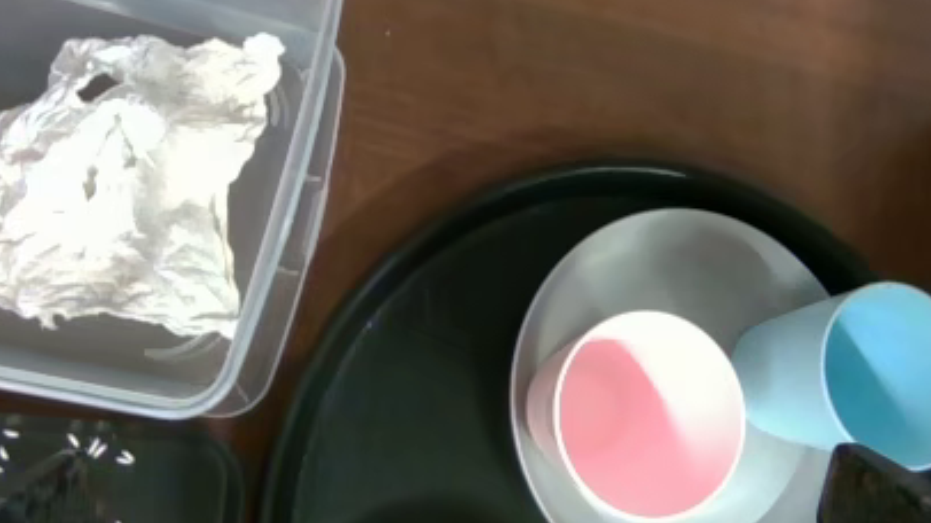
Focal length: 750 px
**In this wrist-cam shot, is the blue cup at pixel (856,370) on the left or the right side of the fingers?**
Right

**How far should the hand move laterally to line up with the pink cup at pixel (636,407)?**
6.7 cm right

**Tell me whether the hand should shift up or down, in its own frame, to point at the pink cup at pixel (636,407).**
Down

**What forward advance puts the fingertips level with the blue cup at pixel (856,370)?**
21.0 cm

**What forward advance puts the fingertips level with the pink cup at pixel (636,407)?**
16.3 cm

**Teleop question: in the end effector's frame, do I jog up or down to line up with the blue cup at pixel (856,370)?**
Down

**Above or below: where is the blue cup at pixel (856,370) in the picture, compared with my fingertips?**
Above

